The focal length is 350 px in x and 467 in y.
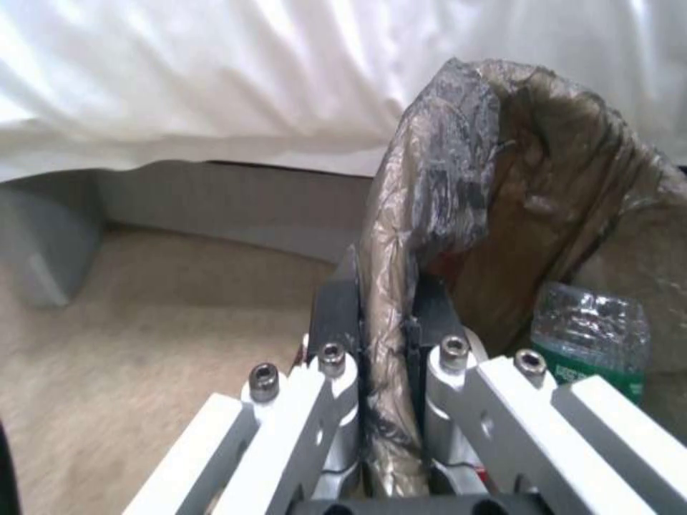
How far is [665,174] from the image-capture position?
0.541 feet

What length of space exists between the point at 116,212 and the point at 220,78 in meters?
0.49

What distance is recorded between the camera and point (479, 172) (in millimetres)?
136

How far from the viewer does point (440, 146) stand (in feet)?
0.43

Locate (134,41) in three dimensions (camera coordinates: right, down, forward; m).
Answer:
(-0.232, -0.184, 0.388)

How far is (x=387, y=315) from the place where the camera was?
0.354 feet

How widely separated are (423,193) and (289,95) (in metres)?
0.32

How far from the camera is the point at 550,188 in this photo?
0.18 m

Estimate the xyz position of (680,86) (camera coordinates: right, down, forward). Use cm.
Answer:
(35.6, -13.6, 36.2)

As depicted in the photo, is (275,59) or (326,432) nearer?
(326,432)

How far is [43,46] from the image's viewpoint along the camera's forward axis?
1.287 feet

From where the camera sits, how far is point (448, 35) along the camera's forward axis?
14.43 inches

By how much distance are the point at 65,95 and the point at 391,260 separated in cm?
48.0

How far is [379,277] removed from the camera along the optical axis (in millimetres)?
114

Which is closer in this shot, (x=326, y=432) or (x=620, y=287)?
(x=326, y=432)

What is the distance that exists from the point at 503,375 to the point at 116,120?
0.50 meters

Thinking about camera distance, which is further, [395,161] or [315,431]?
[395,161]

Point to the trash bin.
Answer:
[501, 178]

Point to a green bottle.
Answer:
(591, 344)
